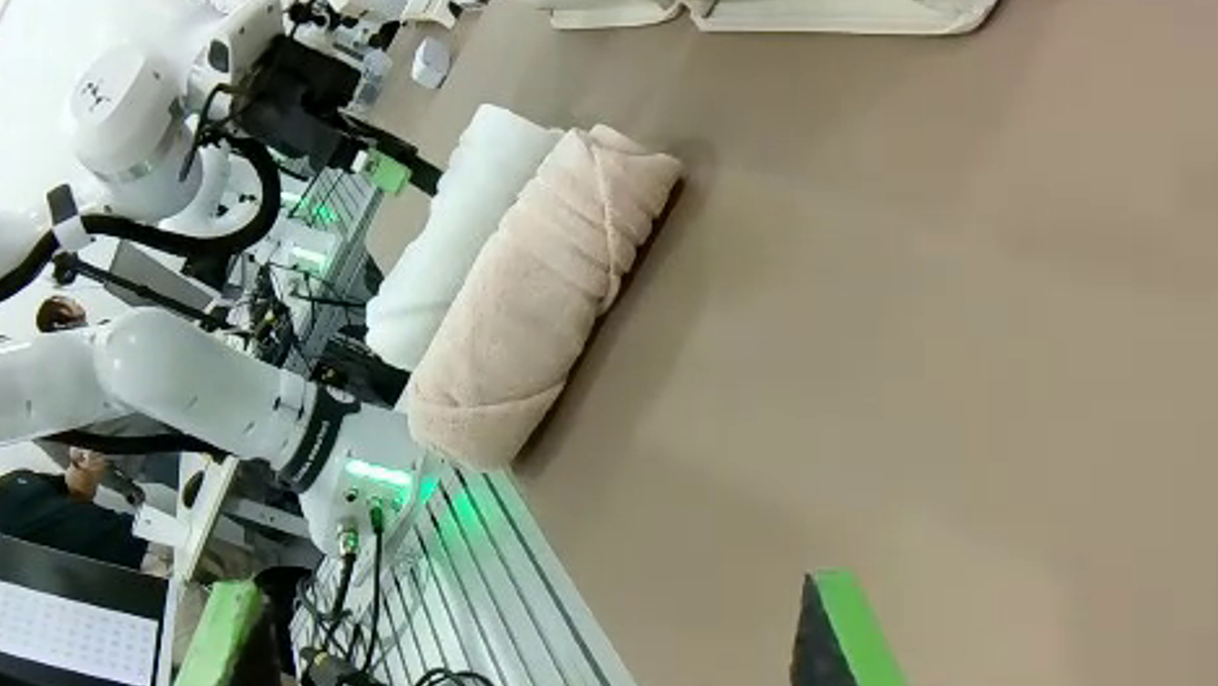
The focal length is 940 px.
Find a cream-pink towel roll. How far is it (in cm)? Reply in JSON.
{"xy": [546, 274], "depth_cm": 53.5}
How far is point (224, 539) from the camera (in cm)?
237.4
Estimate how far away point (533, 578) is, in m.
0.789
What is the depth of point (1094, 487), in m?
0.257
